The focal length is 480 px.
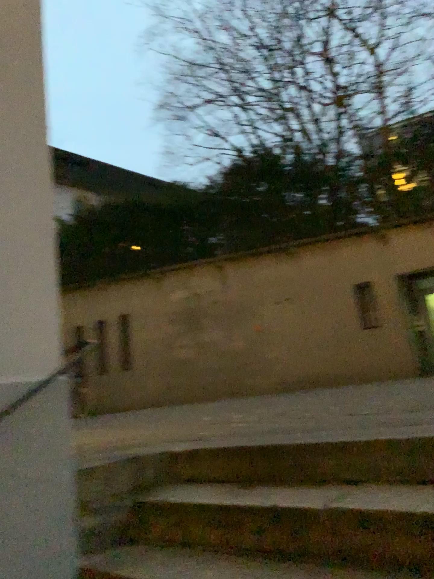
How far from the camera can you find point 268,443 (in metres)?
2.01

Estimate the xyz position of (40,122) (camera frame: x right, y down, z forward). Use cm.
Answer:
(-78, -71, 214)

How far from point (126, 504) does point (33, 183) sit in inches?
54.8

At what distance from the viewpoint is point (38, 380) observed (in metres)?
1.87

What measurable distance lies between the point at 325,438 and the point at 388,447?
27cm

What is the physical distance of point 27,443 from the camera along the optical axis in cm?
185

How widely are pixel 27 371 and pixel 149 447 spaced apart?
77 centimetres

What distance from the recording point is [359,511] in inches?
60.6

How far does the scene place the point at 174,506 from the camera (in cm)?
206

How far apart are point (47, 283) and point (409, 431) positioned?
1514 mm

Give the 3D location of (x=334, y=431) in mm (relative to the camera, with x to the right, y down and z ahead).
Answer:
(517, 648, 2107)

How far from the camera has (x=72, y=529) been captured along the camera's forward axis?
6.23 feet

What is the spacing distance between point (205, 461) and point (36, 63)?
6.48 feet

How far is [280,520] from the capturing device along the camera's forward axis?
1728mm

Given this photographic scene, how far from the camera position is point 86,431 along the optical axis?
8.23 feet

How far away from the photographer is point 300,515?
1.69m

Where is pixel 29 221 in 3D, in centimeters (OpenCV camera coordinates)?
(-77, -25, 200)
